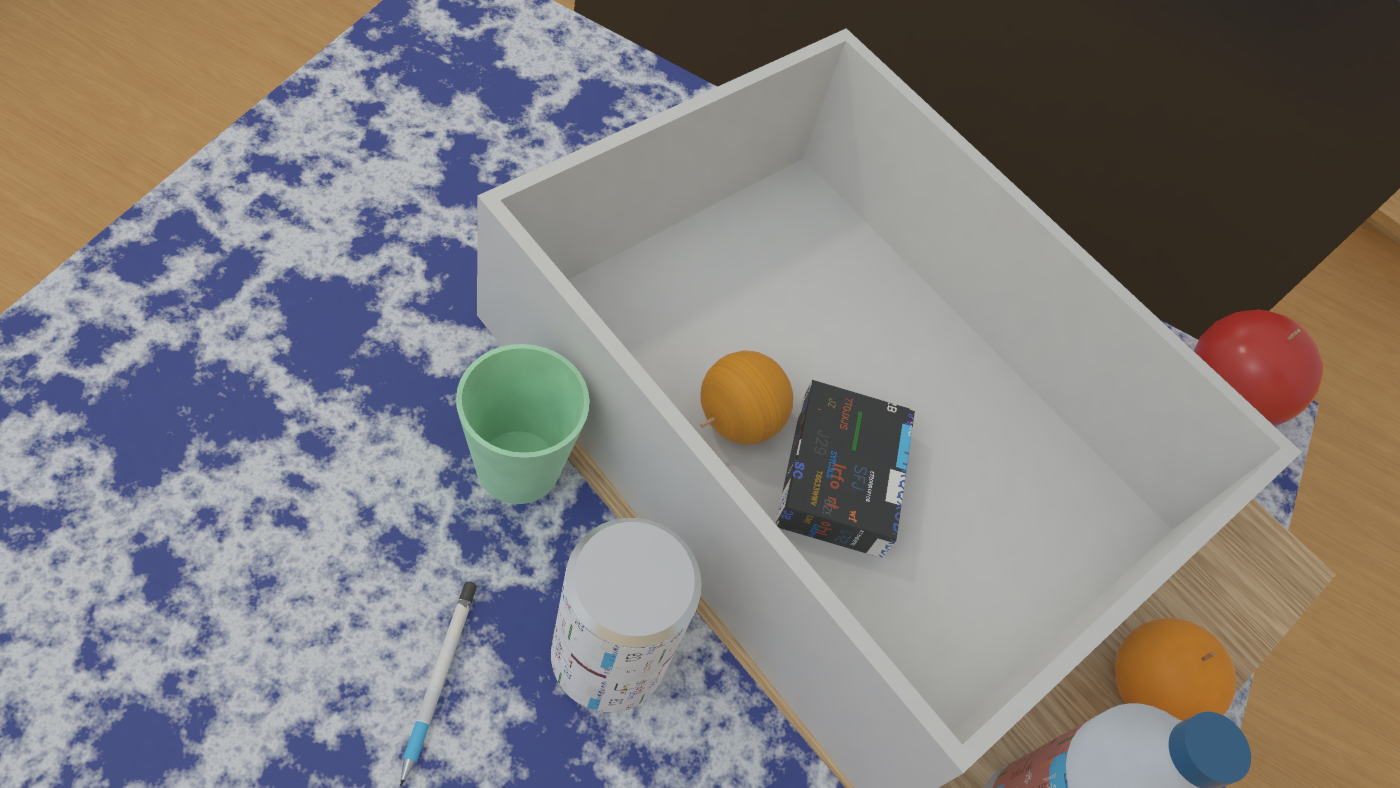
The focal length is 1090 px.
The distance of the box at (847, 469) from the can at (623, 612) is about 21.6 cm.
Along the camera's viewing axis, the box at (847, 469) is 67.7 cm out.
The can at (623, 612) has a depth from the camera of 51.1 cm.
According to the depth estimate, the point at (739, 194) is 81.8 cm from the camera.
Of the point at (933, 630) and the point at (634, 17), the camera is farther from the point at (634, 17).
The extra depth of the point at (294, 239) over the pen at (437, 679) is 14.0 cm.
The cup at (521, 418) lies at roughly 67.3 cm from the camera.
